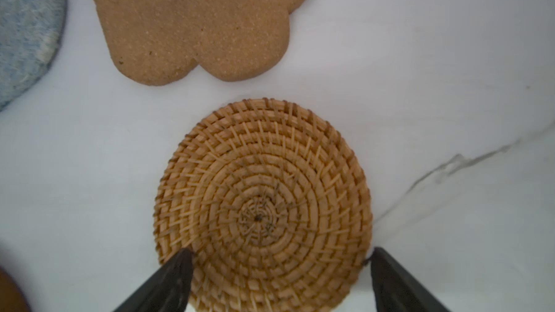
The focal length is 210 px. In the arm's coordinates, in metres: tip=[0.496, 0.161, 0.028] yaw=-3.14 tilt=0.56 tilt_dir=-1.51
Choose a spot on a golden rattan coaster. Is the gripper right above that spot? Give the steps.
Golden rattan coaster: pixel (262, 196)
Spot straight below the gripper: (281, 260)
Error right in the image ≈ -0.009 m
Error up in the image ≈ 0.028 m
Image right, in the arm's axes = (cos(yaw), sin(yaw)) = (cos(-3.14), sin(-3.14)) = (-1.000, -0.002)
Image up, in the arm's axes = (-sin(yaw), cos(yaw)) = (0.002, -1.000)
Move = error right × image right + error up × image up = -0.009 × (-1.000, -0.002) + 0.028 × (0.002, -1.000) = (0.009, -0.028) m
New position = tip + move = (0.496, 0.161) + (0.009, -0.028) = (0.505, 0.133) m
Length of the move = √(0.009² + (-0.028)²) = 0.029 m
Lined up (within 0.02 m)? 0.029 ≥ 0.02, so no
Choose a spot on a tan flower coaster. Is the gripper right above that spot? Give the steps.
Tan flower coaster: pixel (180, 17)
Spot straight below the gripper: (281, 260)
Error right in the image ≈ -0.052 m
Error up in the image ≈ 0.110 m
Image right, in the arm's axes = (cos(yaw), sin(yaw)) = (cos(-3.14), sin(-3.14)) = (-1.000, -0.002)
Image up, in the arm's axes = (-sin(yaw), cos(yaw)) = (0.002, -1.000)
Move = error right × image right + error up × image up = -0.052 × (-1.000, -0.002) + 0.110 × (0.002, -1.000) = (0.052, -0.110) m
New position = tip + move = (0.496, 0.161) + (0.052, -0.110) = (0.548, 0.051) m
Length of the move = √(0.052² + (-0.110)²) = 0.122 m
Lined up (within 0.02 m)? 0.122 ≥ 0.02, so no
